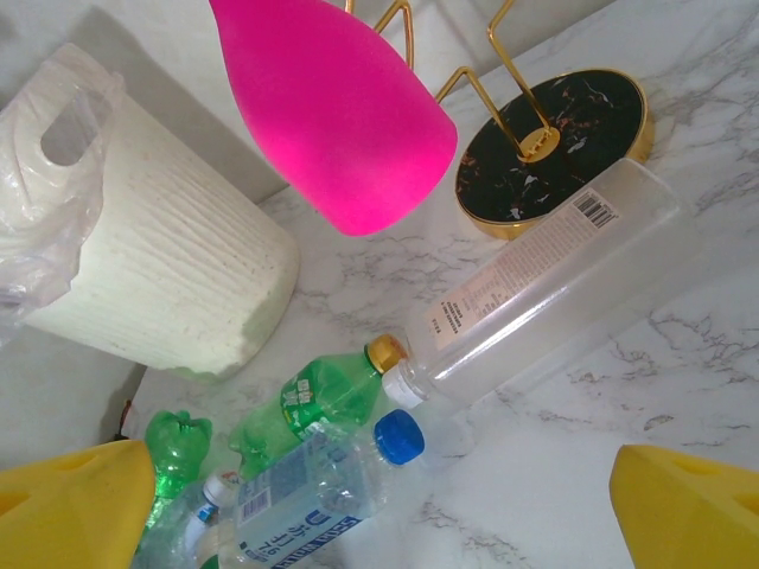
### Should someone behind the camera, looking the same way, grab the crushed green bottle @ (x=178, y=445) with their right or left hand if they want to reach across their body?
right

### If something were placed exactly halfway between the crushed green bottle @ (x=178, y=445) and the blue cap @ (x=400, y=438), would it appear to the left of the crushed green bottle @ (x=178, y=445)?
no

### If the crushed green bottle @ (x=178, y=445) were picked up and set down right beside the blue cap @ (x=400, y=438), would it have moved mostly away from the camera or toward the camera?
toward the camera

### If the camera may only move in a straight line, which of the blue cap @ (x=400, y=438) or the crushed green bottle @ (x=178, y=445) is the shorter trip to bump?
the blue cap

